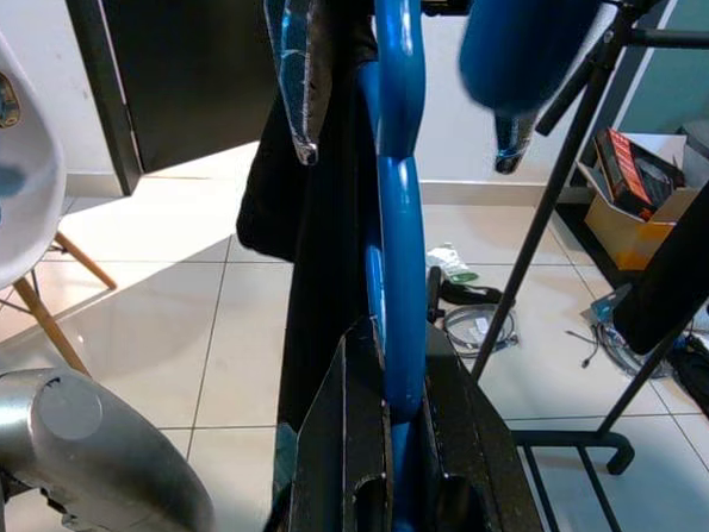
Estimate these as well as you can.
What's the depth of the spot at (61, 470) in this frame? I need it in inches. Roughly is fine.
The camera is 14 in from the spot at (61, 470).
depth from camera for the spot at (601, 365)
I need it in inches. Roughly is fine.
I'd say 42 in.
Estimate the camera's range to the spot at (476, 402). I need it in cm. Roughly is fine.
Approximately 8 cm.
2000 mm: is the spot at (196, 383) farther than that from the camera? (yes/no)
No
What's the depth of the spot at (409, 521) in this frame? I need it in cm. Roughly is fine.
Its depth is about 7 cm.
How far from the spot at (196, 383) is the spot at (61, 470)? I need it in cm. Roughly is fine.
Approximately 81 cm.
